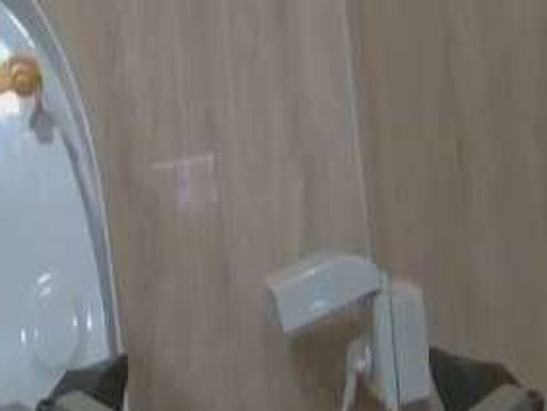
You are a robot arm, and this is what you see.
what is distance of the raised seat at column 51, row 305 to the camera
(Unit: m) 0.418
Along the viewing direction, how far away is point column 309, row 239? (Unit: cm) 83.3
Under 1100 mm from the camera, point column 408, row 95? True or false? true
